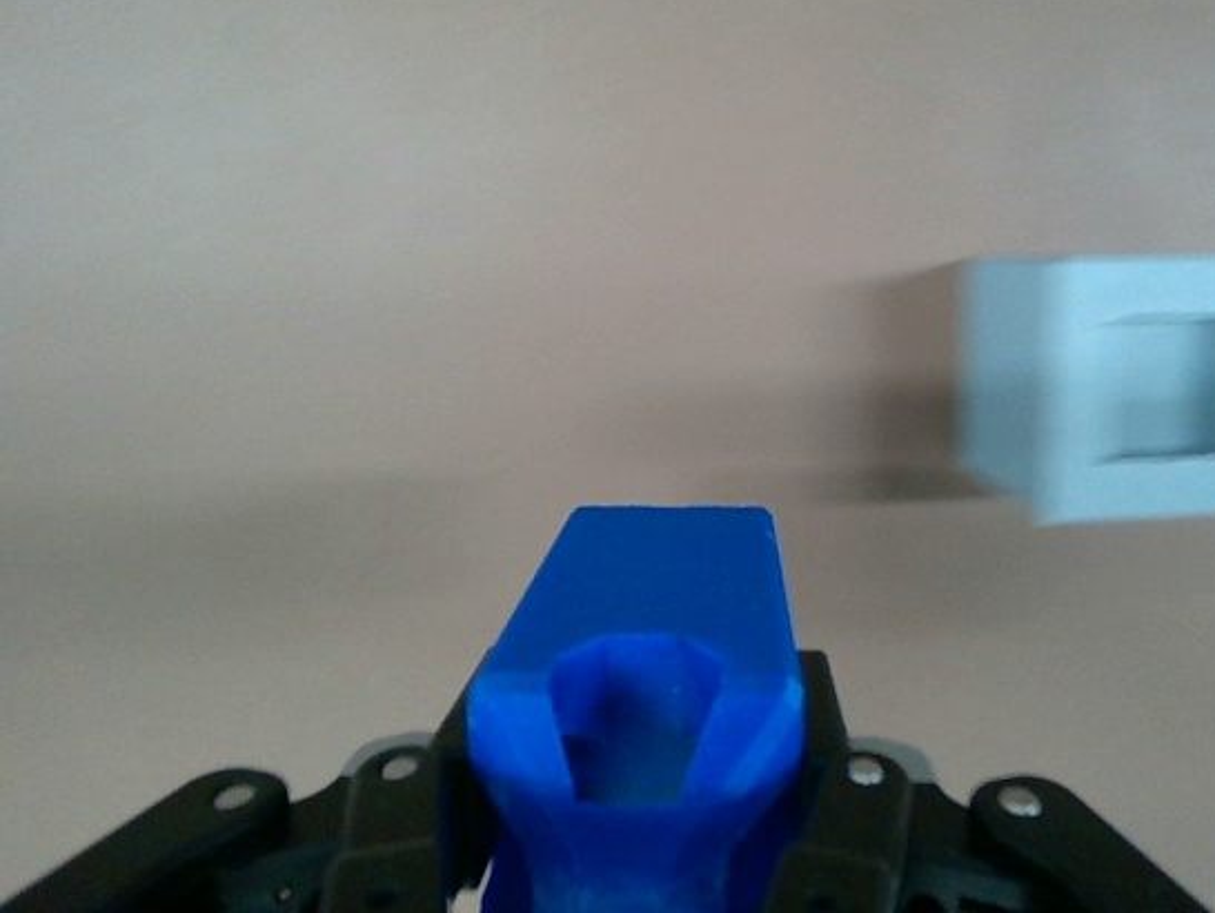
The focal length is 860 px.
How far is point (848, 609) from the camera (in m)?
0.38
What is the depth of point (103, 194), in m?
0.32
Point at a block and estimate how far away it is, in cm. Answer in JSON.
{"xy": [1136, 388], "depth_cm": 30.7}
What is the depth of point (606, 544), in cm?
17.2
